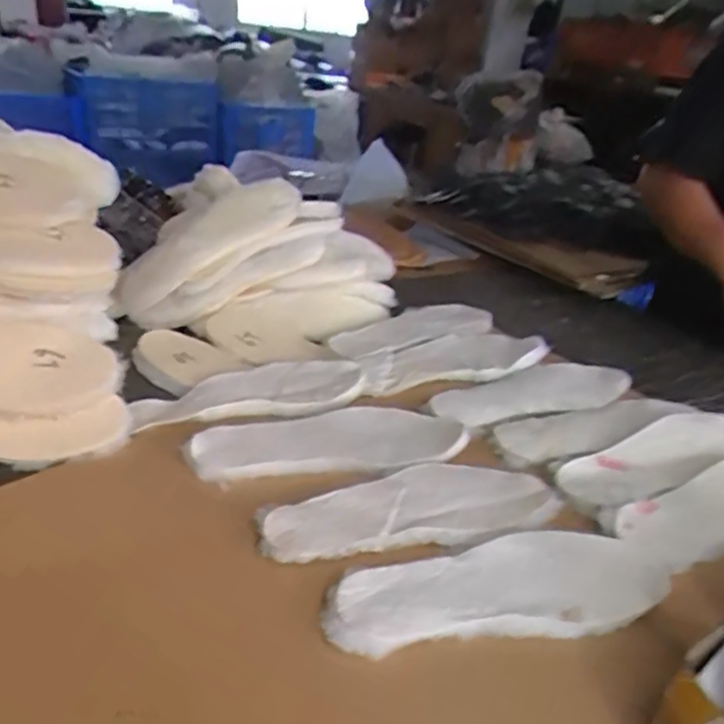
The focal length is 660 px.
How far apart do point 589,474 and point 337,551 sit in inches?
11.19

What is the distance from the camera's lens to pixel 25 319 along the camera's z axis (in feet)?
2.162

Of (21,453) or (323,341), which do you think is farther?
(323,341)

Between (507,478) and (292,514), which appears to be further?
(507,478)

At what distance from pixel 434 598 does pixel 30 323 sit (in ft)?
1.541

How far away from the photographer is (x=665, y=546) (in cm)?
59.7

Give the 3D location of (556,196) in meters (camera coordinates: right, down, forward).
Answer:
(0.440, -0.373, 1.482)

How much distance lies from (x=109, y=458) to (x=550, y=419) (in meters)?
0.480

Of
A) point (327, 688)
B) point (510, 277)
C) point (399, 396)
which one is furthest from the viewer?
point (510, 277)

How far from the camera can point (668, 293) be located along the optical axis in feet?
3.593

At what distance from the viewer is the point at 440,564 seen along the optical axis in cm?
54.9

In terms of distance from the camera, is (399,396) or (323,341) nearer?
(399,396)

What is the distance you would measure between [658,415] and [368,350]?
361mm

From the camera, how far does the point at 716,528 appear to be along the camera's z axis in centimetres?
62.5

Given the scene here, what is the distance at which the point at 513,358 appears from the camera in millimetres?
854

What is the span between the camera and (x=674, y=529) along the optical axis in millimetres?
621

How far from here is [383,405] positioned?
0.743 meters

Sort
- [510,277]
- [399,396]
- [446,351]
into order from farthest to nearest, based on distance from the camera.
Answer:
[510,277], [446,351], [399,396]

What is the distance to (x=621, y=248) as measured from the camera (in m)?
1.273

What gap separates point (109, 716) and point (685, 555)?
1.651ft

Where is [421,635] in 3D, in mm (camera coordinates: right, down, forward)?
(44, 205, 491)

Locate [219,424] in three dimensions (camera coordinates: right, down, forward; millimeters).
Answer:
(-148, 65, 682)

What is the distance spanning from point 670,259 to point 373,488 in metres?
0.667
